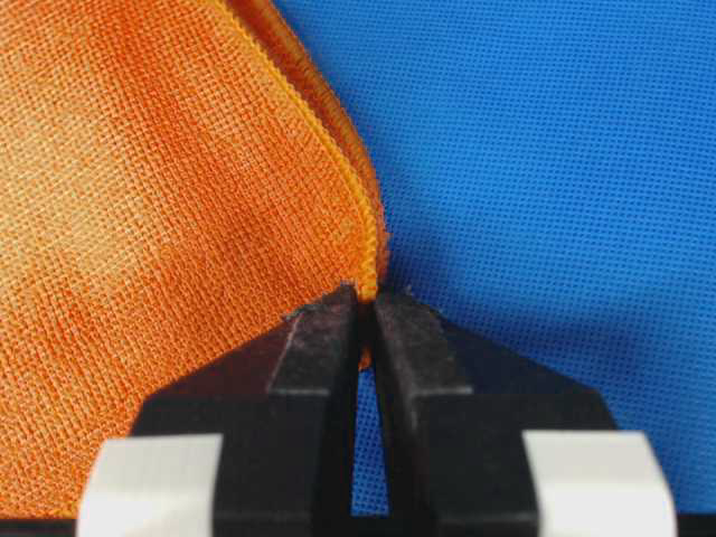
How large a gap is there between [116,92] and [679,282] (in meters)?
0.14

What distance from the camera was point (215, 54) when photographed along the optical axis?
7.18 inches

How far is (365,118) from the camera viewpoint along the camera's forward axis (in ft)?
0.59

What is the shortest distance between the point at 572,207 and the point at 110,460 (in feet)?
0.41

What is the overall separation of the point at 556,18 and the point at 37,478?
16.8 centimetres

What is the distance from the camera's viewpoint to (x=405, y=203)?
173mm

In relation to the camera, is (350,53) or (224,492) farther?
(350,53)

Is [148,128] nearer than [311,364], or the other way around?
[311,364]

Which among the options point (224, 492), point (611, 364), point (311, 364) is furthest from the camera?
point (611, 364)

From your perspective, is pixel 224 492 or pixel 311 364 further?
pixel 311 364

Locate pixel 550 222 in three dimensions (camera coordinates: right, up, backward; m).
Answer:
(0.045, 0.013, -0.167)

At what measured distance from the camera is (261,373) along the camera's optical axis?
95 mm

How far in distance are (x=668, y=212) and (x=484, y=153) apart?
0.04 meters

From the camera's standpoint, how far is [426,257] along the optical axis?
169 mm

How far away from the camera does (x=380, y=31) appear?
0.19m

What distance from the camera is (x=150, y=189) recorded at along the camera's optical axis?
0.18 metres

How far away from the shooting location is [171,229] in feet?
0.58

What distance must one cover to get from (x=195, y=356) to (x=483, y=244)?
0.07 metres

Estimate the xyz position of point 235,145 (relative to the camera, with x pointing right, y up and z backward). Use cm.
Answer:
(-2.9, 3.3, -18.0)

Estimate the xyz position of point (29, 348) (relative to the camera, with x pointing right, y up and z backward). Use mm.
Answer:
(-79, -17, -176)

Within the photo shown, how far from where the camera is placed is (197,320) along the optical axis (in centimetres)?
17.5

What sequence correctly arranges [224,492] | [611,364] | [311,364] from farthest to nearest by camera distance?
1. [611,364]
2. [311,364]
3. [224,492]

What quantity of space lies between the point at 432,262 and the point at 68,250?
0.09 meters
